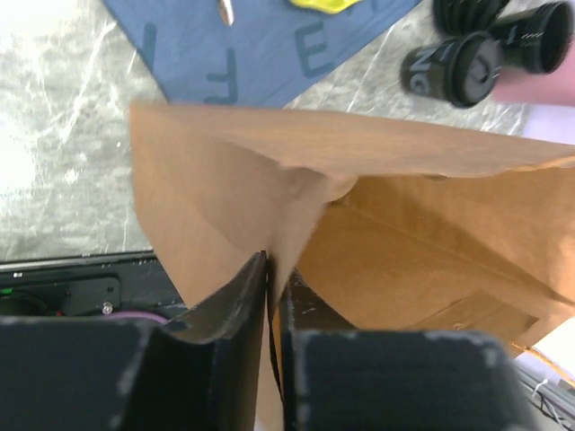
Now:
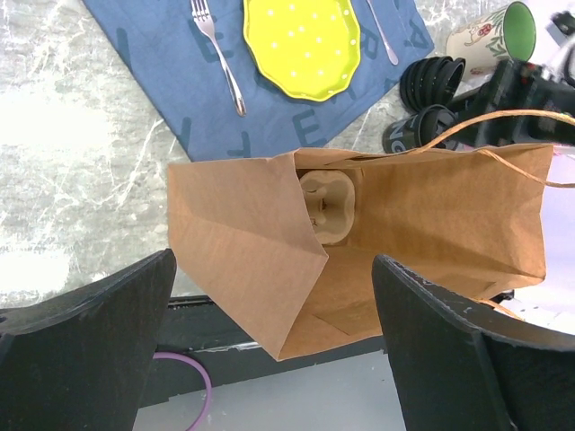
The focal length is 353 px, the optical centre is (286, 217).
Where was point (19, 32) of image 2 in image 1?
out of view
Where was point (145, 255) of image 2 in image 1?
[101, 204]
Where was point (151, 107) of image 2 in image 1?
[98, 2]
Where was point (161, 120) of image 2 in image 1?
[113, 24]
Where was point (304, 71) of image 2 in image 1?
out of view
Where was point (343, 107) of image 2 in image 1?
[360, 21]
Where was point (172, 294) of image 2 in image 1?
[138, 248]
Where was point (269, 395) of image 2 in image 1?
hidden
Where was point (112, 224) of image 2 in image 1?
[55, 165]
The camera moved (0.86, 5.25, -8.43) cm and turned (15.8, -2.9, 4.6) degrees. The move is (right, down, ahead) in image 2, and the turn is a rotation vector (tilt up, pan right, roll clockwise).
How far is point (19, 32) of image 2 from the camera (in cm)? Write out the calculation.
Same point in image 1: out of view, so can't triangulate
Depth ≈ 36.5 cm
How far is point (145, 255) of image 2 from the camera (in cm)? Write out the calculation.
Same point in image 1: (101, 204)
Lens distortion: small
Without the rotation = (101, 204) rotated by (-15.8, 2.9, -4.6) degrees = (121, 317)
Disparity in y = 317 − 255 = 62 px
Pixels from centre = 317 − 217 = 100 px
Depth = (focal length × move down − pixels from centre × move ahead) / disparity = (353 × 5.25 − 100 × (-8.43)) / 62 = (1853.25 − (-843)) / 62 = 2696.25 / 62 = 43.5 cm
